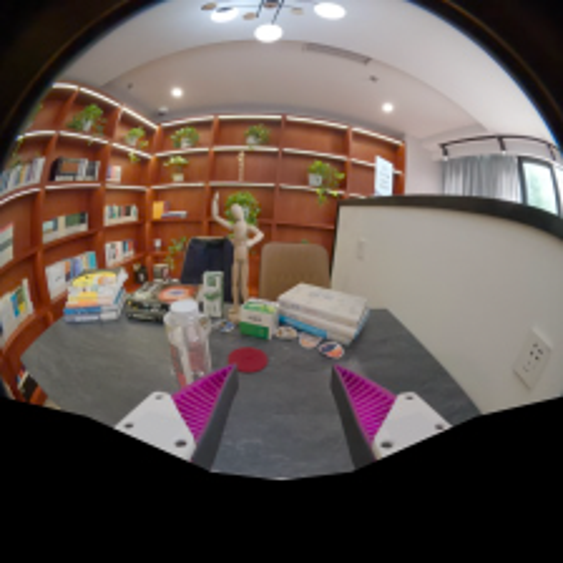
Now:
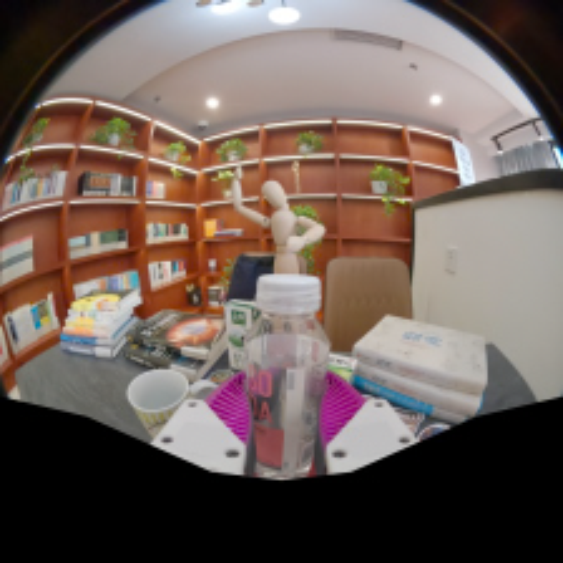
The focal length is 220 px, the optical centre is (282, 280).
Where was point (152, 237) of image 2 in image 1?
[107, 219]
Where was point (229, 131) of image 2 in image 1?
[186, 119]
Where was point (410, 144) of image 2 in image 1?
[352, 143]
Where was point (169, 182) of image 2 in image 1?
[125, 165]
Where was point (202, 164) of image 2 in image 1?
[156, 149]
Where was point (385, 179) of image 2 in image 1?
[322, 174]
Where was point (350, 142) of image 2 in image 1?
[295, 137]
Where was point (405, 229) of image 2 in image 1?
[333, 219]
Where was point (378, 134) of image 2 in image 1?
[323, 132]
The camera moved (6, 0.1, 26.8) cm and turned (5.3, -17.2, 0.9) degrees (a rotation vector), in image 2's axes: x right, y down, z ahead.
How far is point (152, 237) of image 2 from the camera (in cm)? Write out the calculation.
In image 1: (107, 219)
Lens distortion: too large to triangulate
Depth ≈ 186.4 cm
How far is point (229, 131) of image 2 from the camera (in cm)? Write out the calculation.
In image 1: (186, 119)
Lens distortion: too large to triangulate
Depth ≈ 210.0 cm
